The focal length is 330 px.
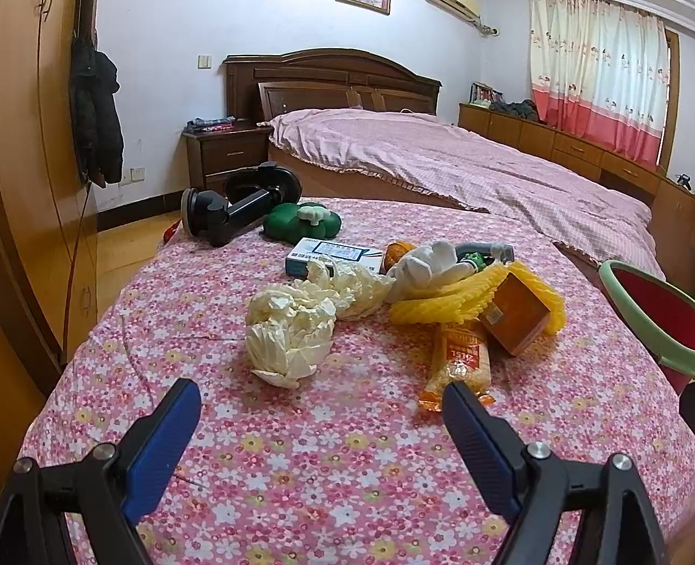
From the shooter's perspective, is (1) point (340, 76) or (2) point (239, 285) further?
(1) point (340, 76)

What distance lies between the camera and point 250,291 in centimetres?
28.8

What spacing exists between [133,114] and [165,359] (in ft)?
6.348

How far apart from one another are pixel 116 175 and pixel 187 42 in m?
0.950

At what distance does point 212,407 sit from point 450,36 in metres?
3.777

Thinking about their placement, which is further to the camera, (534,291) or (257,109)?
(257,109)

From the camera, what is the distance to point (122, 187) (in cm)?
159.6

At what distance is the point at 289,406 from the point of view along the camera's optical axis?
194 millimetres

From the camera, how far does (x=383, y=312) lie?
0.280 metres

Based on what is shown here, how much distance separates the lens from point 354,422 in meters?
0.188

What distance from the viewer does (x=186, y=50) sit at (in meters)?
1.424

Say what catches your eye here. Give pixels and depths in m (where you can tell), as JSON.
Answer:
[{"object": "white plush toy", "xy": [425, 265], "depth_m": 0.240}, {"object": "yellow ribbed mesh", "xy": [438, 300]}, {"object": "blue-and-white box", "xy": [331, 254]}, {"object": "floral bedspread", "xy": [327, 474], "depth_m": 0.157}, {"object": "green cushion", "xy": [300, 225], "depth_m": 0.371}, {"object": "orange snack packet", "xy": [457, 367], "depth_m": 0.203}]

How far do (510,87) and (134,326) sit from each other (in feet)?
13.276

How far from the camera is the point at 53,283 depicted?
0.462 meters

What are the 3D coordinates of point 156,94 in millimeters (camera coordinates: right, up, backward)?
(-1094, 1122, -1455)

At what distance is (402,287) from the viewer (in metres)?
0.262

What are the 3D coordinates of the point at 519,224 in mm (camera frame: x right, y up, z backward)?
(302, 103, -516)

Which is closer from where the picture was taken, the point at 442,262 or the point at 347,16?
the point at 442,262
